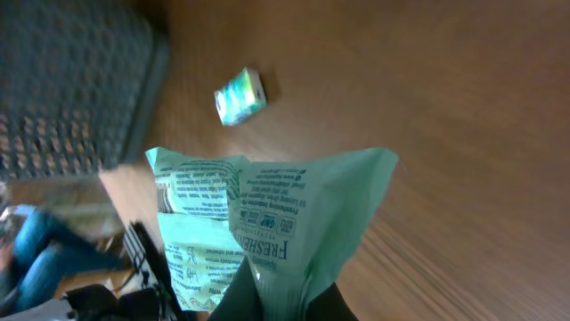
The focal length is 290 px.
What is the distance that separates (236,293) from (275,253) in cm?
1.4

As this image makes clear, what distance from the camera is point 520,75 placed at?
0.781ft

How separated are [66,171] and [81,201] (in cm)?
173.4

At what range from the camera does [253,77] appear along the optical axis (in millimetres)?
414

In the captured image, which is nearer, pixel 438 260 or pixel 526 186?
pixel 526 186

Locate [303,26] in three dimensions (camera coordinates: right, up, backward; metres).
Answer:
(0.028, 0.179, -0.387)

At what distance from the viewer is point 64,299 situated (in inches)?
17.12

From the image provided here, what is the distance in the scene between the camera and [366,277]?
1.025ft

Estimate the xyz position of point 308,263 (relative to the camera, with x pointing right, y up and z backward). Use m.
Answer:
(0.007, -0.028, -0.077)

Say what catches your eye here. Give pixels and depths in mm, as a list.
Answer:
- pouch (268, 214): 78 mm

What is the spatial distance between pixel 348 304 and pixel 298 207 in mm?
298

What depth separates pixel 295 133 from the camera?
1.264 feet

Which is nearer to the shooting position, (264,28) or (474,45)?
(474,45)

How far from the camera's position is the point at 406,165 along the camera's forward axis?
0.959 ft

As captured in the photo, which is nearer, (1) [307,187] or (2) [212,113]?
(1) [307,187]

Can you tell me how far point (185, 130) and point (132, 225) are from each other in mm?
273

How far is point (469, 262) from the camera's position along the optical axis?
9.97 inches

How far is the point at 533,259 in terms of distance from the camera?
0.226 meters
